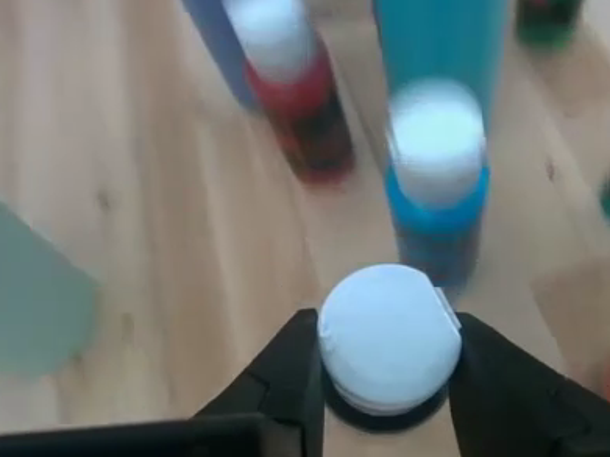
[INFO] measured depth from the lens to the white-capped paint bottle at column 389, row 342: 3 inches
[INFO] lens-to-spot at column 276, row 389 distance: 3 inches
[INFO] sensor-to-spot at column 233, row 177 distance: 11 inches
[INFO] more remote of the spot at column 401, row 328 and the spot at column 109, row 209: The spot at column 109, row 209
